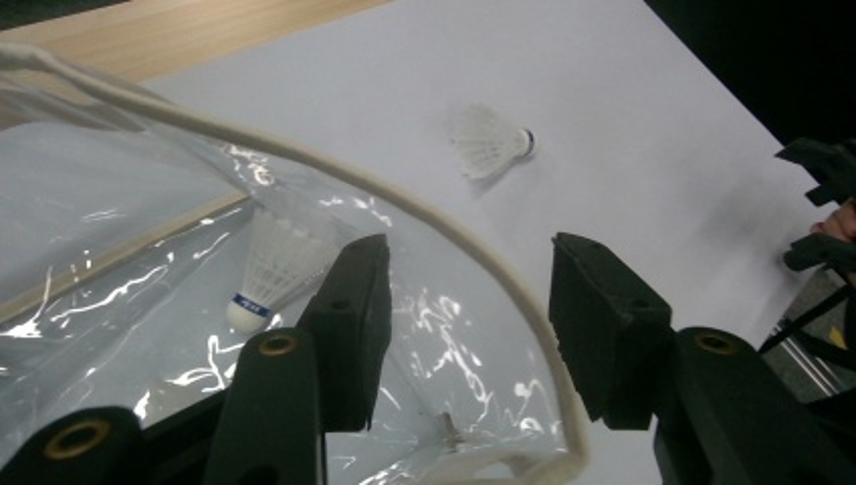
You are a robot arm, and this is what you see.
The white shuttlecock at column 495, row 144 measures 0.06 meters across.
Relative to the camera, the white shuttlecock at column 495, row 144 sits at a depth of 0.41 meters.
